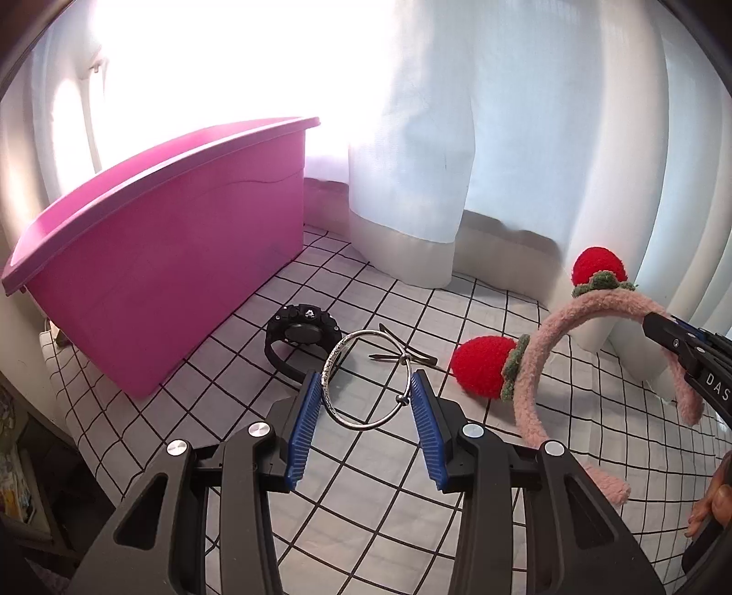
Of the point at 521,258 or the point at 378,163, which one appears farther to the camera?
the point at 521,258

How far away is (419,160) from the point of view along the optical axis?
23.9 centimetres

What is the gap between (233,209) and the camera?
228mm

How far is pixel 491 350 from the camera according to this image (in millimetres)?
218

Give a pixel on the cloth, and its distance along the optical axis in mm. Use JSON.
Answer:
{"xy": [357, 494], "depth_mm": 179}

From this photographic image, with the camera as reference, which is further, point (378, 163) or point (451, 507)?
point (378, 163)

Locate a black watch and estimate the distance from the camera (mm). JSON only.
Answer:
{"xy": [300, 332], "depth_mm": 237}

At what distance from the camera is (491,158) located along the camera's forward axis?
0.262 meters

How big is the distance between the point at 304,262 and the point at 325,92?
24.1 centimetres

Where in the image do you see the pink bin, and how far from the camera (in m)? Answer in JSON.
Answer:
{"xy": [174, 256], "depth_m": 0.190}

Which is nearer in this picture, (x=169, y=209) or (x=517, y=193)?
(x=169, y=209)

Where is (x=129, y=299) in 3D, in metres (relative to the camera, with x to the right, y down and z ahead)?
(-0.182, -0.005, 0.162)

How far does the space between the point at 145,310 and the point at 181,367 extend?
0.088 m

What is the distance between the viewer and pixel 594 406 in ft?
0.727

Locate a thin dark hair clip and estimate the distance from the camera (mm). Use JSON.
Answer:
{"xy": [423, 359], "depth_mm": 268}

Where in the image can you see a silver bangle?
(336, 355)

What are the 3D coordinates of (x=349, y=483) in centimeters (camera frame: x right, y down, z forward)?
(-1.1, 13.7, 18.6)

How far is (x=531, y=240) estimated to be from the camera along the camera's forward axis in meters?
0.290

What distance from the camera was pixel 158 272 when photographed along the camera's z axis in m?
0.180

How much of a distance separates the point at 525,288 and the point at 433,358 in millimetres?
175

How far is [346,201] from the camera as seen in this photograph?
379mm

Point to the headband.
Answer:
(590, 316)

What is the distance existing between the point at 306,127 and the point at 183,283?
0.649 ft
